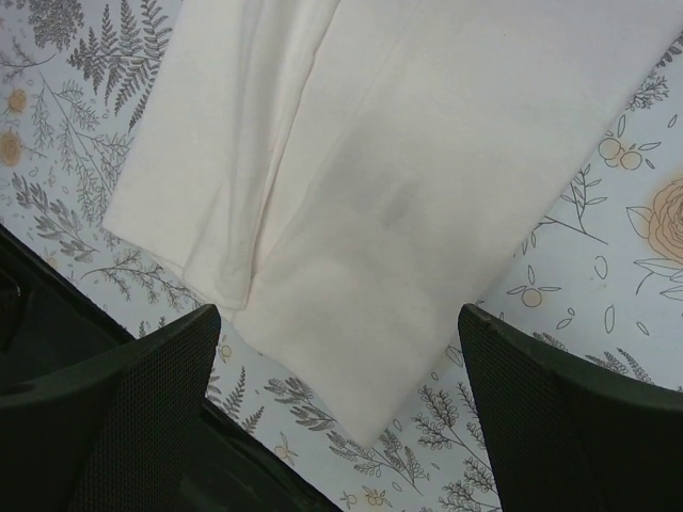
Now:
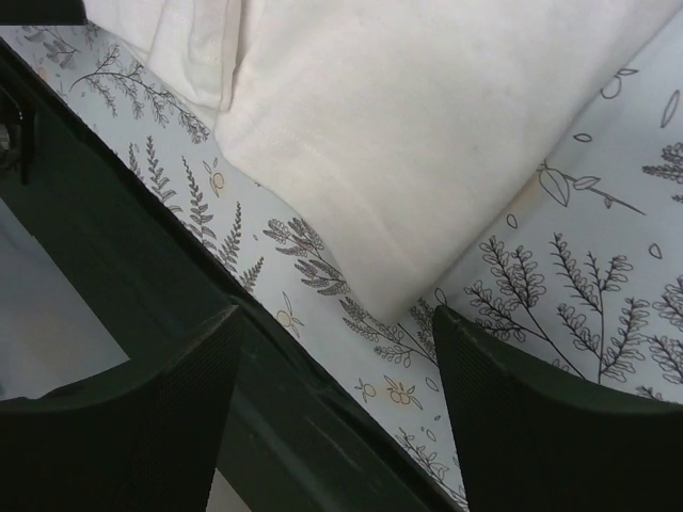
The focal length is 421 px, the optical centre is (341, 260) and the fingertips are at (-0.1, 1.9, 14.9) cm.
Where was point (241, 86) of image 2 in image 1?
[254, 294]
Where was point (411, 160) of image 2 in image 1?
[386, 331]
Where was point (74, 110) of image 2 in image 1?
[83, 292]
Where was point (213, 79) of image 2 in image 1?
[239, 292]
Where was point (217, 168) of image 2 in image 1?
[225, 342]
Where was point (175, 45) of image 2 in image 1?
[209, 268]
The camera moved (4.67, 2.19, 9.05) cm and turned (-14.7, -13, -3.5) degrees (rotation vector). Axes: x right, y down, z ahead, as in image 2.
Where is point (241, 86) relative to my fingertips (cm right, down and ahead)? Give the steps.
In image 1: (254, 294)
Lens distortion: small
Corrected for the turn = (254, 294) rotated by (14.7, 13, 3.5) degrees = (352, 183)
Disparity in x = 352 − 241 = 111 px
Pixels from centre = 352 − 341 = 11 px
Depth = (focal length × move right − pixels from centre × move ahead) / disparity = (421 × 4.67 − 11 × 9.05) / 111 = (1966.07 − 99.55) / 111 = 1866.52 / 111 = 16.8 cm
Right of the camera = (x − centre x) × depth / focal length = (241 − 341) × 16.8 / 421 = -4.0 cm
Down from the camera = (y − centre y) × depth / focal length = (86 − 260) × 16.8 / 421 = -6.9 cm
From the fingertips = (right, down, depth) − fingertips = (-4.0, -6.9, 16.8) − (-0.1, 1.9, 14.9) = (-3.9, -8.8, 1.9) cm
Is that point where the fingertips would close? no
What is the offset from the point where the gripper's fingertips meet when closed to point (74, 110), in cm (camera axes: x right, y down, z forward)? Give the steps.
In image 1: (83, 292)
Lens distortion: small
Corrected for the turn = (83, 292) rotated by (14.7, 13, 3.5) degrees = (199, 173)
Disparity in x = 199 − 74 = 125 px
Pixels from centre = 199 − 341 = -142 px
Depth = (focal length × move right − pixels from centre × move ahead) / disparity = (421 × 4.67 − (-142) × 9.05) / 125 = (1966.07 − (-1285.1)) / 125 = 3251.17 / 125 = 26.0 cm
Right of the camera ≈ -16.8 cm
Down from the camera ≈ -9.5 cm
From the fingertips = (right, down, depth) − fingertips = (-16.8, -9.5, 26.0) − (-0.1, 1.9, 14.9) = (-16.7, -11.4, 11.1) cm
Is that point where the fingertips would close? no
